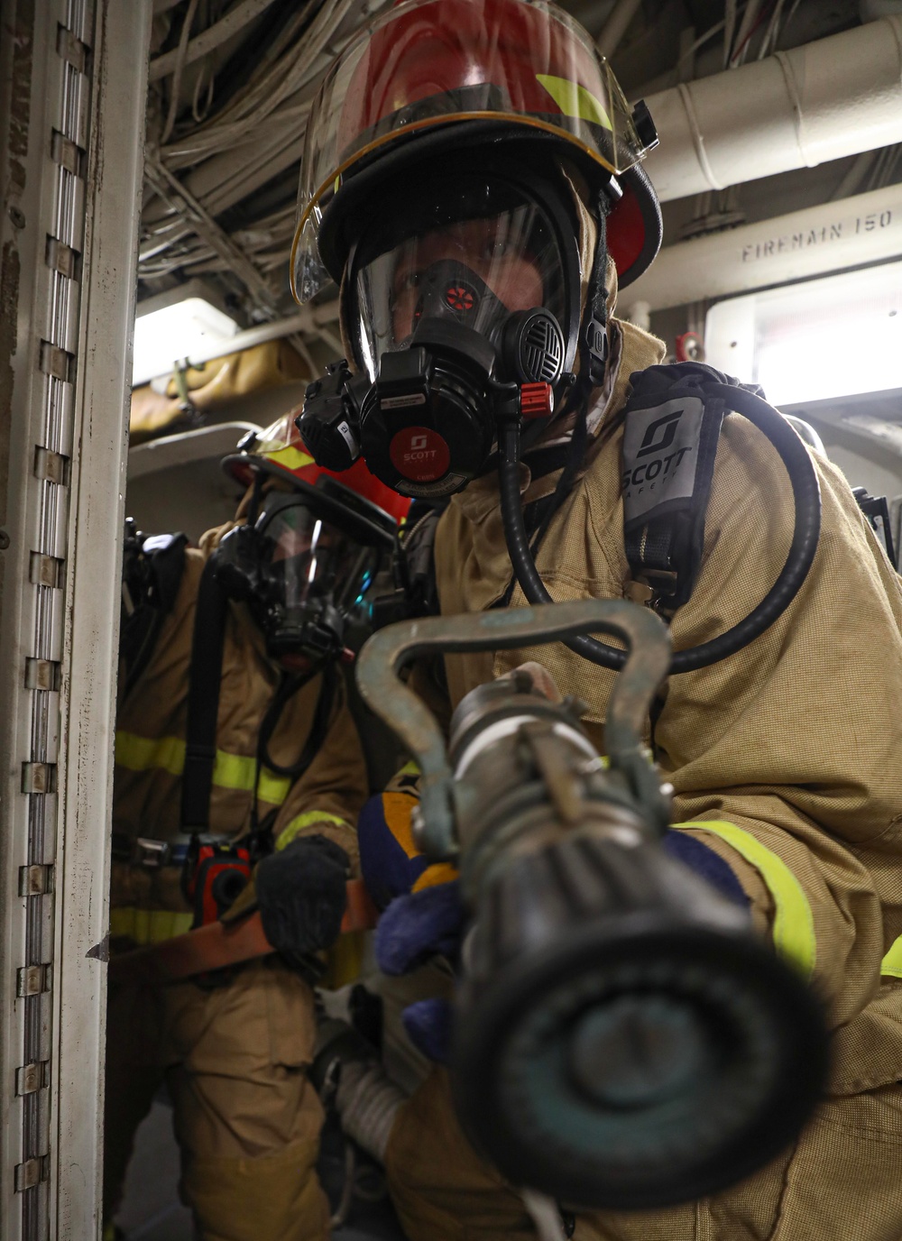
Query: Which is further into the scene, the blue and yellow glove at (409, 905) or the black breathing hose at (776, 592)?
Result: The black breathing hose lies farther out.
